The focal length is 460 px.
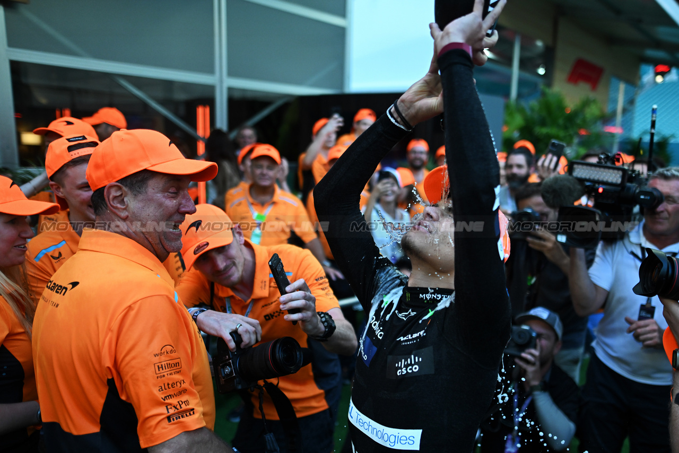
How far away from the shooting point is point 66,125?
361 cm

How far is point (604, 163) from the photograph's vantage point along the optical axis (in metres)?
3.29

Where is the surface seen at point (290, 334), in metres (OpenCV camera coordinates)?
(-0.27, 0.59, 2.55)

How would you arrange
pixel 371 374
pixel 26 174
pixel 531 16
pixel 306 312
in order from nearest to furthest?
pixel 371 374, pixel 306 312, pixel 26 174, pixel 531 16

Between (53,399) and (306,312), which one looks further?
(306,312)

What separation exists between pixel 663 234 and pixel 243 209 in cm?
359

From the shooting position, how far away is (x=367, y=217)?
15.1 feet

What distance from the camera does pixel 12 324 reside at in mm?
1897

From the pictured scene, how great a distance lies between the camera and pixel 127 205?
1.55 m

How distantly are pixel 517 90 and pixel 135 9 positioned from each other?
11.2 metres

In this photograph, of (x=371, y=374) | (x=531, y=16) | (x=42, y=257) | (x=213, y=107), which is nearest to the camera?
(x=371, y=374)

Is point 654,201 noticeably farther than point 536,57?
No

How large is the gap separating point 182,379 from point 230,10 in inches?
319

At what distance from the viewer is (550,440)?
2.74 m

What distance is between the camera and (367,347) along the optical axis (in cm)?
165

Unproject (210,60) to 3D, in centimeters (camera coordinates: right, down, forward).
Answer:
(-221, -285, 796)

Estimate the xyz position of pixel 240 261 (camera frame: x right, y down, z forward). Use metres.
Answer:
(-0.54, 0.19, 2.54)

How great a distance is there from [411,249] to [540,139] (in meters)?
11.3

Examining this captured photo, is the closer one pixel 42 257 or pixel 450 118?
pixel 450 118

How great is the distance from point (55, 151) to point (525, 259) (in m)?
3.39

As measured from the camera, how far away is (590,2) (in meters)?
14.1

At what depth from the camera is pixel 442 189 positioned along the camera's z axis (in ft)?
5.94

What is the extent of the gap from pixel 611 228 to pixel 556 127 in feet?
32.1
